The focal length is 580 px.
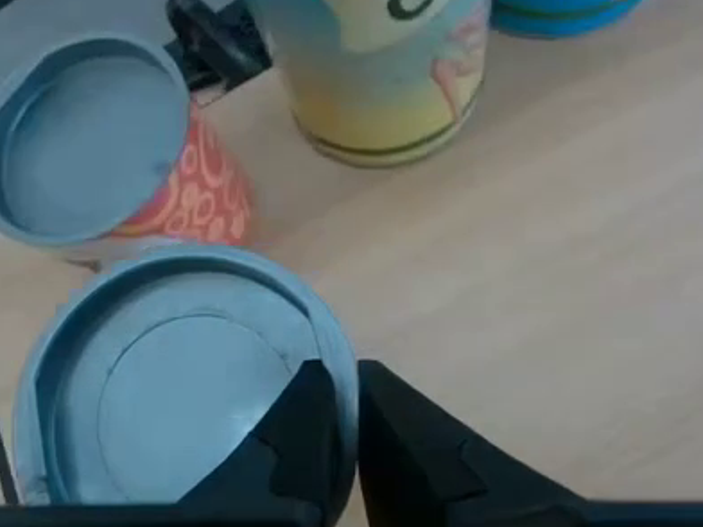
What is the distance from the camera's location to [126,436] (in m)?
0.10

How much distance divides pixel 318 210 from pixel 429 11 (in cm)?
7.6

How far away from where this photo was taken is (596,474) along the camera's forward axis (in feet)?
0.55

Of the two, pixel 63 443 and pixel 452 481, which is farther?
pixel 63 443

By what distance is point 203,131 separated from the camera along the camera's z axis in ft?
0.54

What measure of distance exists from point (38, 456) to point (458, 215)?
0.14 meters

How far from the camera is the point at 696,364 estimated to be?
17.5cm

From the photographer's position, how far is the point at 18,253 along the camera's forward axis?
0.21m

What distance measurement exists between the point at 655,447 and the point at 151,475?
13.9cm

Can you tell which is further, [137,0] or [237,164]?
[137,0]

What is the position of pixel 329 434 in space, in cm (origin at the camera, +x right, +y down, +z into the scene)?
(-0.3, 2.3, 7.6)

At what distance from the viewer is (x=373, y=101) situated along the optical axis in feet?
0.58

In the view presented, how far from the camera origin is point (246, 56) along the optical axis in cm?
23.2

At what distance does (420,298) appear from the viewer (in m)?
0.19

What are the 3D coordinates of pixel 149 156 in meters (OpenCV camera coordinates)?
(-0.055, -0.029, 0.155)

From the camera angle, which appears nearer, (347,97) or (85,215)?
(85,215)

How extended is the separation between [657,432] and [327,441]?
0.439 ft

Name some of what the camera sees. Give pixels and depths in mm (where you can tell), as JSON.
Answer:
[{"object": "blue band", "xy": [388, 49]}, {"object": "silver-topped round can", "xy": [180, 380], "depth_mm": 107}]
